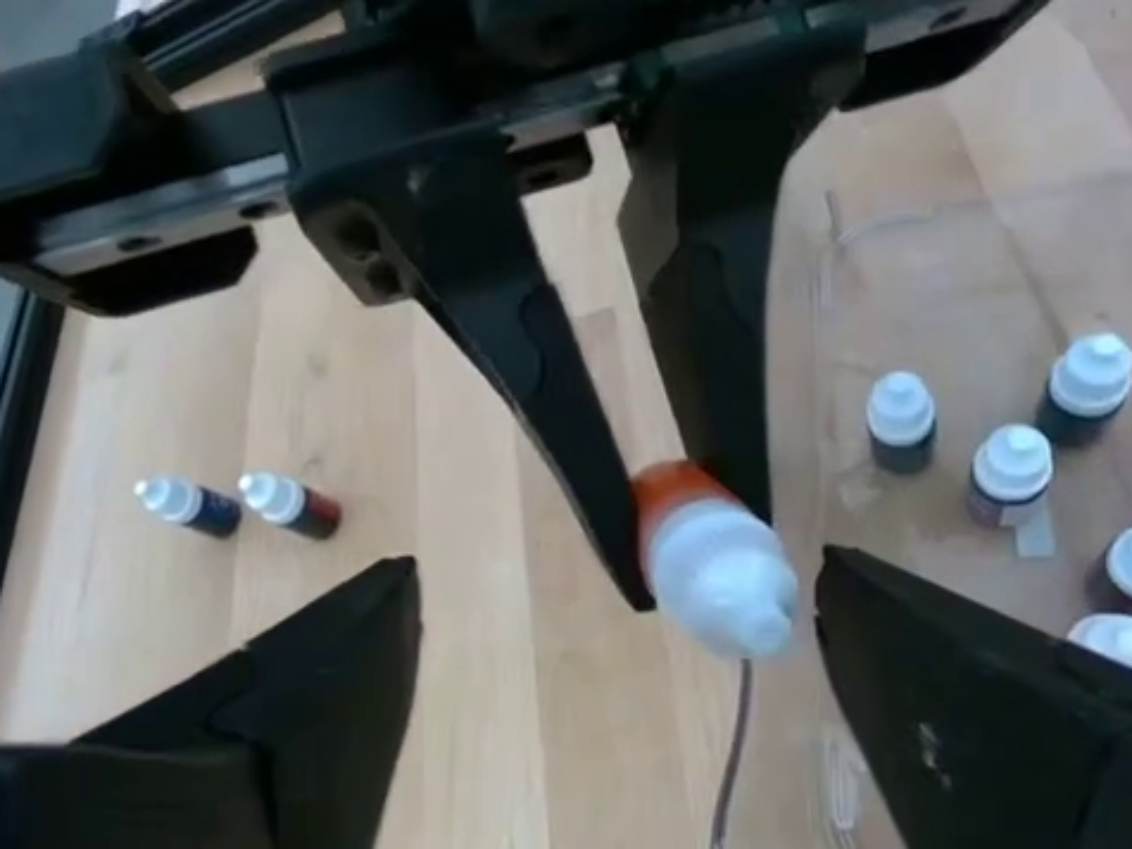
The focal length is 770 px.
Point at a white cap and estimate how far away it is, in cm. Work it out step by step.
Pixel: (1014, 460)
Opposite edges: (985, 493), (1042, 436)
Span in the image = sqrt((1042 - 985)^2 + (493 - 436)^2) = 81 px
True span: about 2.1 cm
Distance from the camera = focal length * true span / span in the image = 770 * 2.1 / 81 = 20.0 cm
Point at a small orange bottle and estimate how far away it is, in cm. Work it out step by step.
Pixel: (717, 567)
Opposite edges: (665, 614), (753, 513)
Span in the image = sqrt((753 - 665)^2 + (614 - 513)^2) = 134 px
True span: about 1.9 cm
Distance from the camera = focal length * true span / span in the image = 770 * 1.9 / 134 = 10.9 cm
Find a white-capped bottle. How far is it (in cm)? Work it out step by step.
Pixel: (1088, 391)
Opposite edges: (1054, 362), (1116, 415)
Span in the image = sqrt((1116 - 1054)^2 + (415 - 362)^2) = 82 px
True span: about 2.1 cm
Distance from the camera = focal length * true span / span in the image = 770 * 2.1 / 82 = 19.7 cm
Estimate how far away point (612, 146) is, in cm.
34.7
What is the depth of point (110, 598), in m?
0.376
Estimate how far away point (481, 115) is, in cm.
11.7
